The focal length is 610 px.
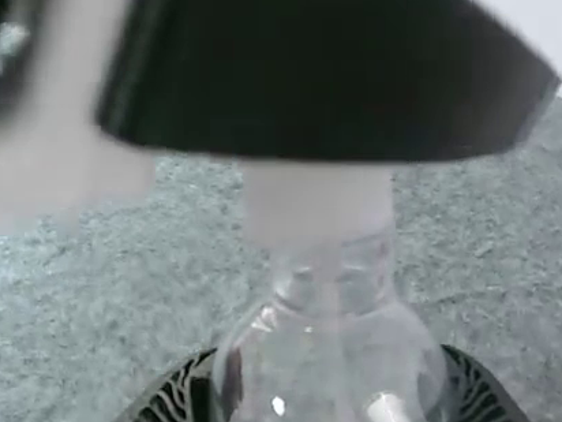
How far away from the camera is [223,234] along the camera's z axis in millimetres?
332

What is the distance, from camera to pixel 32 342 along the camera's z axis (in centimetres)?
29.5

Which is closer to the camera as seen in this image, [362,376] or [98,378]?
[362,376]

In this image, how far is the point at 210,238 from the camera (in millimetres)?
330

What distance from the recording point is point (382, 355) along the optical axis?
3.88 inches

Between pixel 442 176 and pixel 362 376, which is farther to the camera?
pixel 442 176

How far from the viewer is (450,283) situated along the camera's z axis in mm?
296

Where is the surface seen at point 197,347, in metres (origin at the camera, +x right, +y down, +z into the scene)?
(-0.038, 0.062, 0.282)

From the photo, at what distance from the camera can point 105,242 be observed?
1.099 ft

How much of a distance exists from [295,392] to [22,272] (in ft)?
0.86

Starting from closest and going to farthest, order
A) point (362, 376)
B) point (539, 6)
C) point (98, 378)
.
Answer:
point (362, 376) → point (98, 378) → point (539, 6)

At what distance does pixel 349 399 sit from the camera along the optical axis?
3.85 inches

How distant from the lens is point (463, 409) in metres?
0.10

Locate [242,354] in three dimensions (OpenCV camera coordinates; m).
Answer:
(-0.007, 0.025, 0.106)

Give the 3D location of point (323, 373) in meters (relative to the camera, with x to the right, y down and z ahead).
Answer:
(0.007, 0.026, 0.098)

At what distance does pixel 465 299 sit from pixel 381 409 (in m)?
0.20

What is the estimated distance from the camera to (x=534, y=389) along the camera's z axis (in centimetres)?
25.1

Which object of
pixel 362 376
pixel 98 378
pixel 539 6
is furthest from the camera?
pixel 539 6

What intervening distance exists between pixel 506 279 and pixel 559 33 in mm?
193

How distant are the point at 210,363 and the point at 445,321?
18.7cm

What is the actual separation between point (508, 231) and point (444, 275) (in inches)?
1.87

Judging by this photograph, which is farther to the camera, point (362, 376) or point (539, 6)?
point (539, 6)

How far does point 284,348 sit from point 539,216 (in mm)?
263
